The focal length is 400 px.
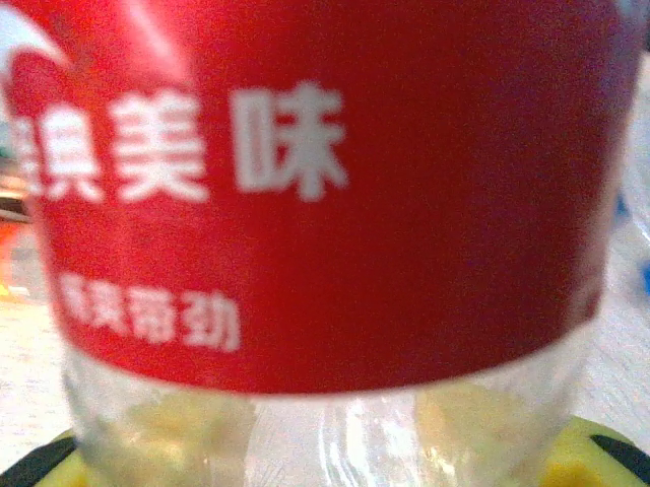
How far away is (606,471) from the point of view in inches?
2.10

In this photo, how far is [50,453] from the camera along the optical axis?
60 mm
